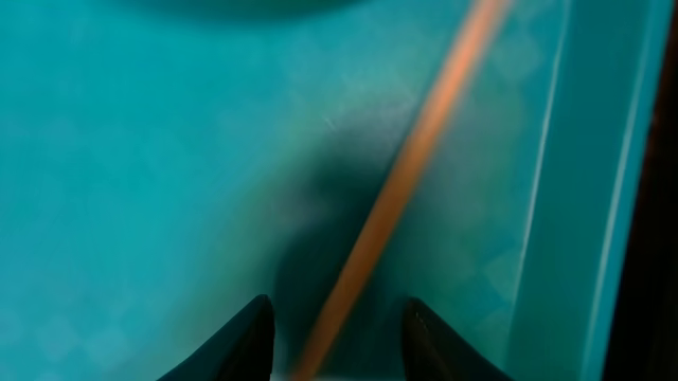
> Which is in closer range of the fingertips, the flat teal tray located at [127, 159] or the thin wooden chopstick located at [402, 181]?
thin wooden chopstick
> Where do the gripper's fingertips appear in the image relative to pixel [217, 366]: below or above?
above
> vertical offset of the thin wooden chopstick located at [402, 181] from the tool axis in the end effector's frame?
3.2 cm up
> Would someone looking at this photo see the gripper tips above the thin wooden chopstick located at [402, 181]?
no
